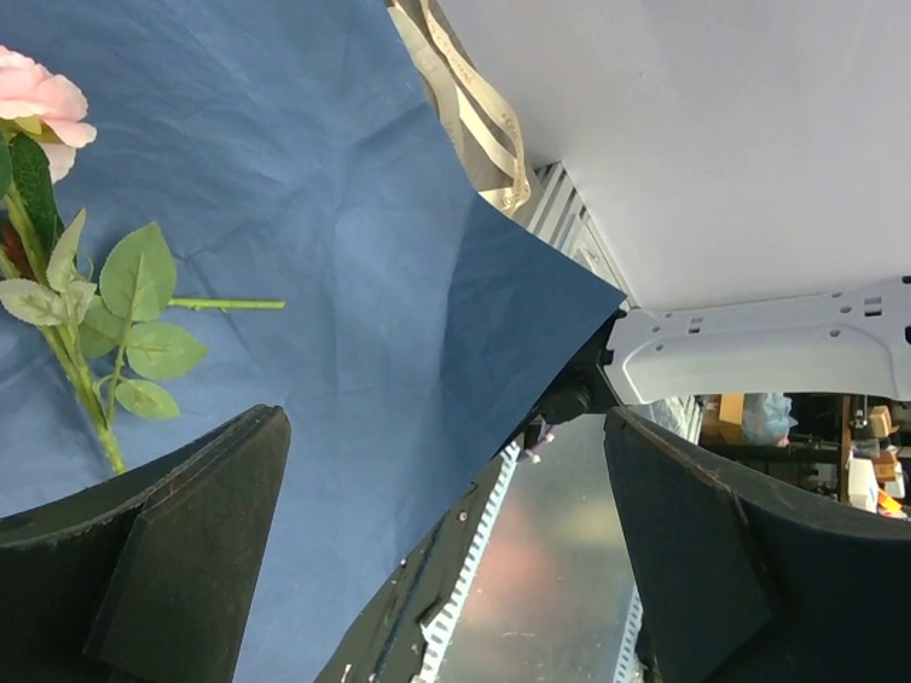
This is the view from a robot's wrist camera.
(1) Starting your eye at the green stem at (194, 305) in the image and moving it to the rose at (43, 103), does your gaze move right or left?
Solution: left
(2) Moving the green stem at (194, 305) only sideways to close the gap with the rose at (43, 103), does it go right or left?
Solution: left
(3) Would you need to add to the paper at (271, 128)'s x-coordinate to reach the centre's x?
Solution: yes
